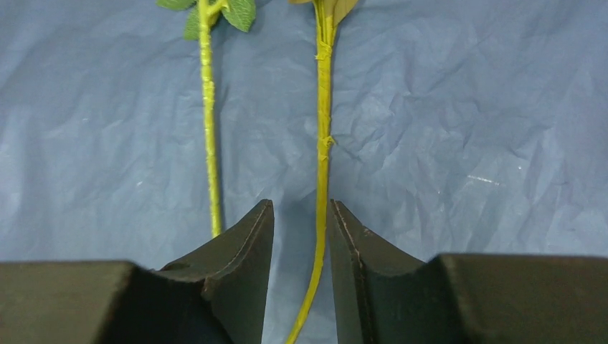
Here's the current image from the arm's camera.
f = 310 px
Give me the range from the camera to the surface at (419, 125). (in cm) Depth: 15.8 cm.
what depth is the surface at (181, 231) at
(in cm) Its depth is about 17.3 cm.
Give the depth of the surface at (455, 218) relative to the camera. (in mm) About 152 mm.
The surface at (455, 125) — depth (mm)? Roughly 154 mm.
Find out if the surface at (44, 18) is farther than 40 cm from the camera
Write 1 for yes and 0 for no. 0
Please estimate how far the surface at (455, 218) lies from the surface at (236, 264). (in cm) Just about 12.1 cm.
